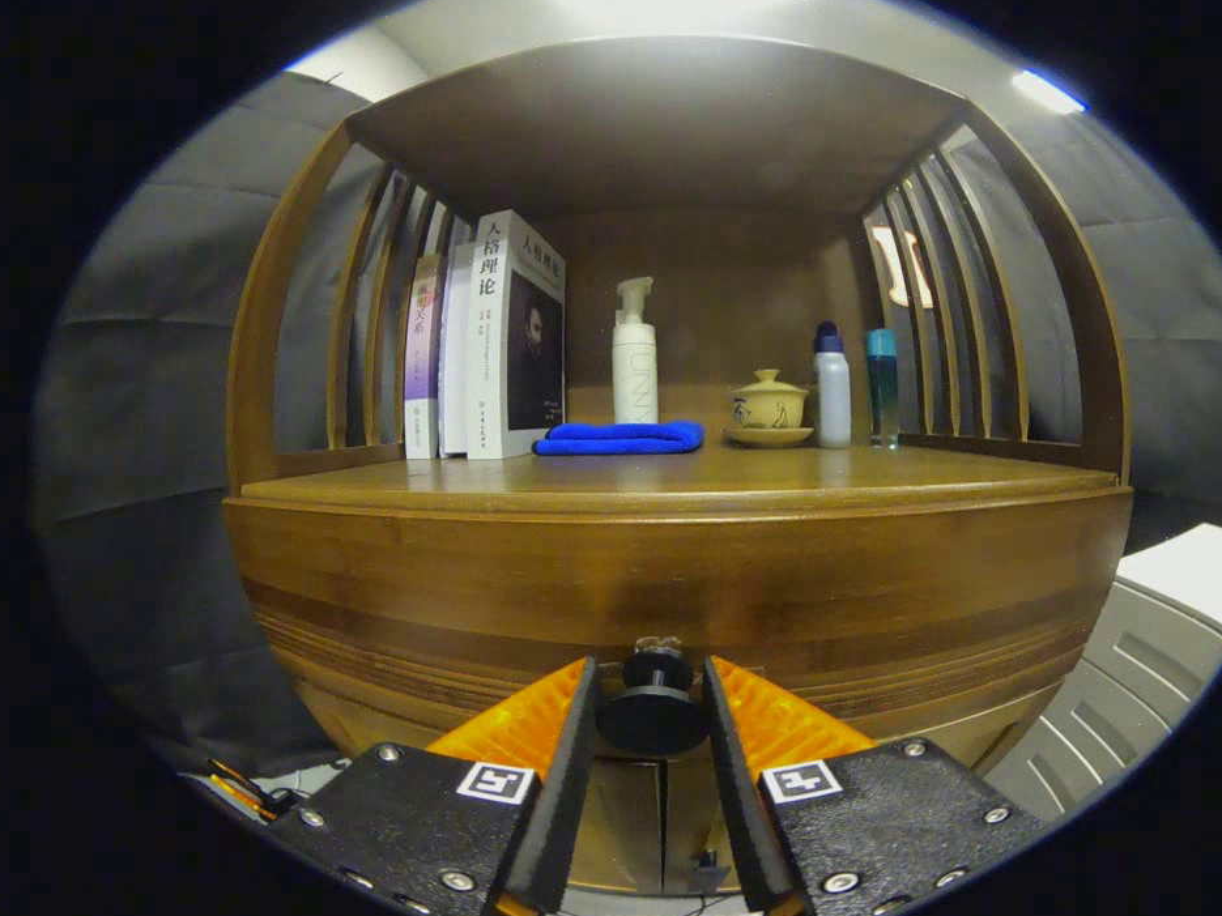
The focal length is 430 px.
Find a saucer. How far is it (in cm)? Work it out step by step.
Position in the image: (761, 437)
Edges: (726, 437), (808, 437)
Apparent size = 808 - 726 = 82 px
Actual size ≈ 7.9 cm
Depth = focal length · actual size / apparent size = 430 · 7.9 / 82 = 41.4 cm
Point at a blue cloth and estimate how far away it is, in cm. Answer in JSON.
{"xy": [575, 437], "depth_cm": 36.3}
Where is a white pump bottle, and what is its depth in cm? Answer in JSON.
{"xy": [633, 336], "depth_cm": 38.8}
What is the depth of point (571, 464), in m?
0.284
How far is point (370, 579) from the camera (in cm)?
16.6
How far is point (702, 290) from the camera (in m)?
0.475
